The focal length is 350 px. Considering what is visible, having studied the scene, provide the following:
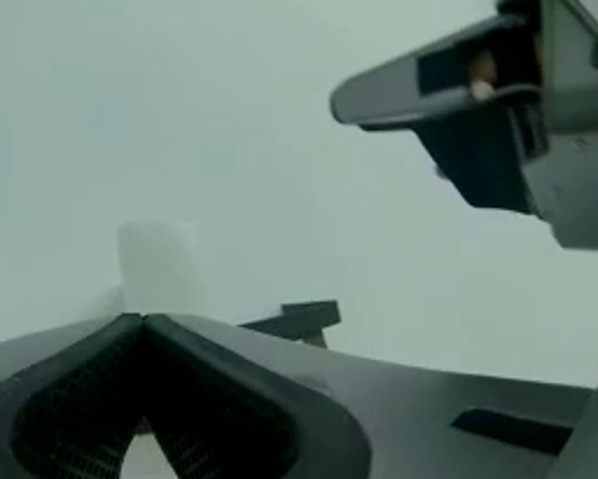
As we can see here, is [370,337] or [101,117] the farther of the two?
[370,337]

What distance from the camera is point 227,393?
0.084 metres

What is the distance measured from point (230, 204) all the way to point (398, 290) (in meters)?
0.264

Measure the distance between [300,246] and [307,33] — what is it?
0.384 metres

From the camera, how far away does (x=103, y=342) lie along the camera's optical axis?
0.088 metres

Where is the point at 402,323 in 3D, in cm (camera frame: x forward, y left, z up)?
(52.0, -14.0, -11.2)

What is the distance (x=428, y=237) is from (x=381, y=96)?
44.5 centimetres

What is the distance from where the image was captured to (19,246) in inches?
10.50

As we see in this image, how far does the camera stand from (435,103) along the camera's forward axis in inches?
6.55

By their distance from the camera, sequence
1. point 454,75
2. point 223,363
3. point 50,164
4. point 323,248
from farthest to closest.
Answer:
point 323,248
point 50,164
point 454,75
point 223,363

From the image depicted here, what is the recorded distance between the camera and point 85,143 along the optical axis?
324mm

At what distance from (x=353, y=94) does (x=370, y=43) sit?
1.944 ft

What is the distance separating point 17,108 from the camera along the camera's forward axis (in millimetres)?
282

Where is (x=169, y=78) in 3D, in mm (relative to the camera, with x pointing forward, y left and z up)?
(405, 155, 207)

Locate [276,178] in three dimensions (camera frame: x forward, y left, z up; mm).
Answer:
(455, 25, 75)

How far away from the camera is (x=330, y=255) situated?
1.549 feet

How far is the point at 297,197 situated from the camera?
0.466 m

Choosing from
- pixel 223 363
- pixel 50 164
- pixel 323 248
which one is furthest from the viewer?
pixel 323 248

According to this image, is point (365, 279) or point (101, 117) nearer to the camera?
point (101, 117)

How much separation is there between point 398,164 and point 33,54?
56.2 centimetres

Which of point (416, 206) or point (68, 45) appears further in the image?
point (416, 206)

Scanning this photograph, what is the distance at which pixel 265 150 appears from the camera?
1.498 ft

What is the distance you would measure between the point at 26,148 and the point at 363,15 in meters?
0.723
